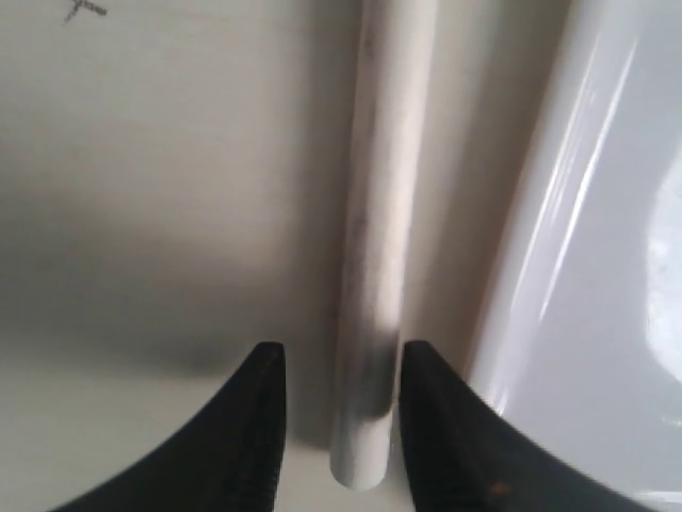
Depth of the point at (433, 222) from the viewer?
Answer: about 12.8 centimetres
how about the point at (342, 131), is it farther than 9 centimetres from the camera
Answer: yes
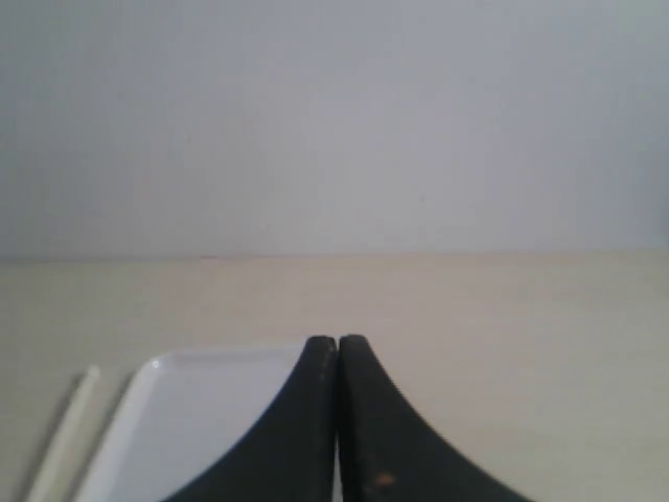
Depth of the point at (541, 27) from the viewer?
Answer: about 57.5 centimetres
how about the point at (231, 372), is it farther than 20 centimetres from the camera
Answer: yes
